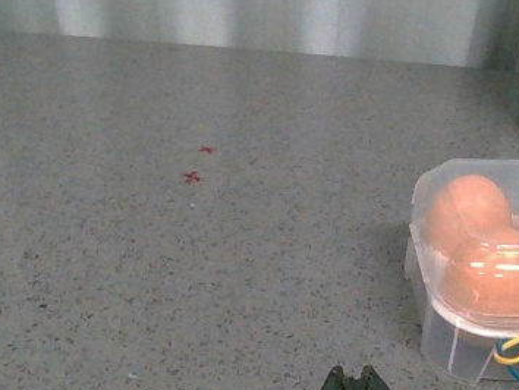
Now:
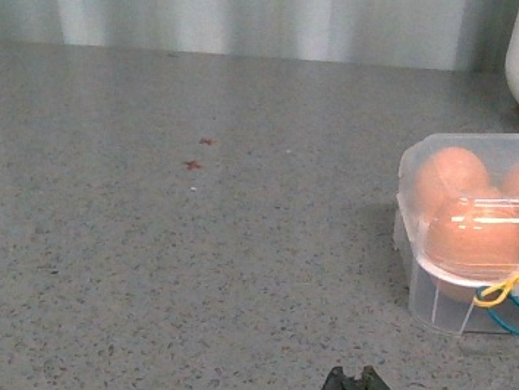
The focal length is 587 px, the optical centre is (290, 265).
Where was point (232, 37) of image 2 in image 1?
[234, 29]
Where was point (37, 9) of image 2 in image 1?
out of view
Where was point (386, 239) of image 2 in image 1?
[396, 267]
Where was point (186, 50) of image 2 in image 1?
[187, 43]
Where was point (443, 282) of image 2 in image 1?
[460, 330]
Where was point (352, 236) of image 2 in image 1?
[360, 263]
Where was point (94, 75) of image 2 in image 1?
[91, 71]
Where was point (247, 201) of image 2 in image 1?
[249, 221]
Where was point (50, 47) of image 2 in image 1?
[46, 39]
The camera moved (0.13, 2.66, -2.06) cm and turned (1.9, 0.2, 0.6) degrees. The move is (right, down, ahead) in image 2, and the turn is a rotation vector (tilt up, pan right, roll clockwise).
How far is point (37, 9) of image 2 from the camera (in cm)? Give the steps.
In image 1: out of view, so can't triangulate
Depth by eye: about 71.2 cm
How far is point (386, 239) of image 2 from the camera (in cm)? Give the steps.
In image 1: (396, 267)
Lens distortion: small
Corrected for the turn = (396, 267) rotated by (-1.9, -0.2, -0.6) degrees = (394, 285)
Disparity in y = 285 - 239 = 46 px
Pixels from centre = 285 - 265 = 20 px
Depth = (focal length * move down - pixels from centre * move ahead) / disparity = (587 * 2.66 - 20 * (-2.06)) / 46 = (1561.42 - (-41.2)) / 46 = 1602.62 / 46 = 34.8 cm
